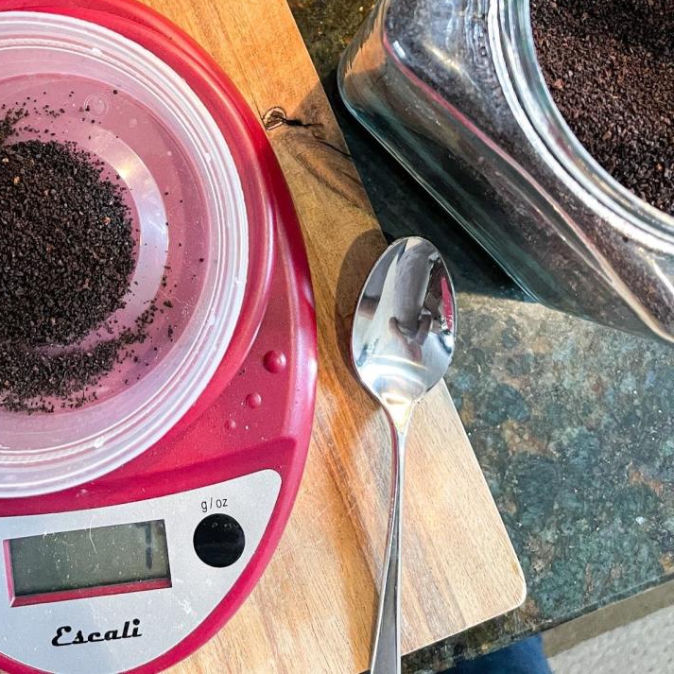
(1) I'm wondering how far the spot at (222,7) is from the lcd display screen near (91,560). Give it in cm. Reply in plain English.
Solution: distance from the lcd display screen near (91,560) to the spot at (222,7) is roughly 16.3 cm
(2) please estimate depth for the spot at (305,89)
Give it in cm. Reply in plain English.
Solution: From the viewpoint of this photo, the spot at (305,89) is 36.3 cm away.
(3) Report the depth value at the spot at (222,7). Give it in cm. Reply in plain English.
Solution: From where the picture was taken, the spot at (222,7) is about 36.4 cm away.
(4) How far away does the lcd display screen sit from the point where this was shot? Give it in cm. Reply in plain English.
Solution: From the viewpoint of this photo, the lcd display screen is 33.3 cm away.
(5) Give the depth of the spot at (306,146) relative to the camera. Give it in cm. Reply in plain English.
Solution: The camera sees the spot at (306,146) at a depth of 36.1 cm.
